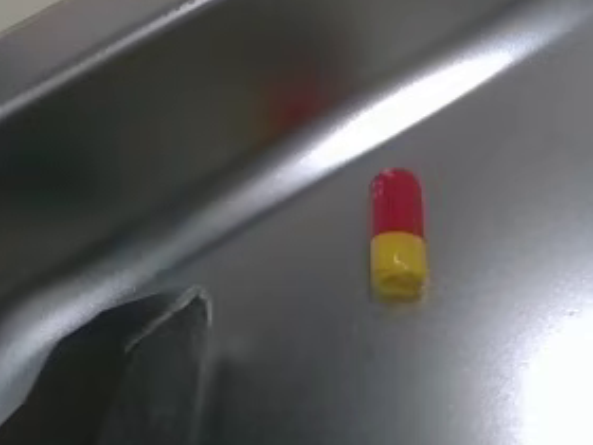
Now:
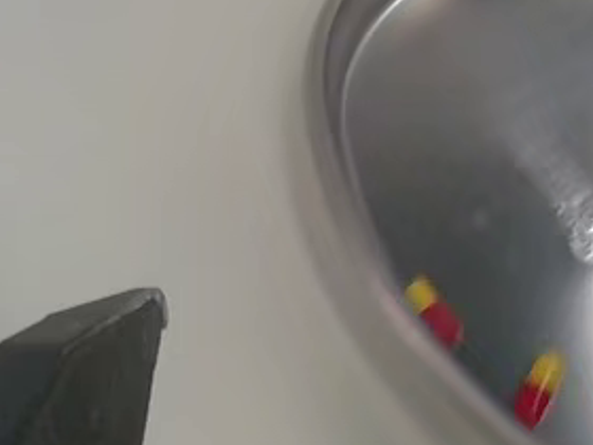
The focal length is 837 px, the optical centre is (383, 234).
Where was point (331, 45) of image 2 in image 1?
out of view
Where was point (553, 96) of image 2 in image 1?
out of view
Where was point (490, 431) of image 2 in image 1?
out of view
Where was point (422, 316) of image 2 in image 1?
out of view
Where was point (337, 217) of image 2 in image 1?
out of view
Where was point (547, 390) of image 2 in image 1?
out of view
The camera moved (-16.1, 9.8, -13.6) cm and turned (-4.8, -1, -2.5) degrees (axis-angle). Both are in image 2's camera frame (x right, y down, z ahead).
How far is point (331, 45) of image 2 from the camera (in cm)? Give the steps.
In image 1: out of view, so can't triangulate
Depth by eye ≈ 22.9 cm
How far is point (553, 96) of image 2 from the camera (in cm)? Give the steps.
In image 1: out of view, so can't triangulate
Depth by eye ≈ 24.2 cm
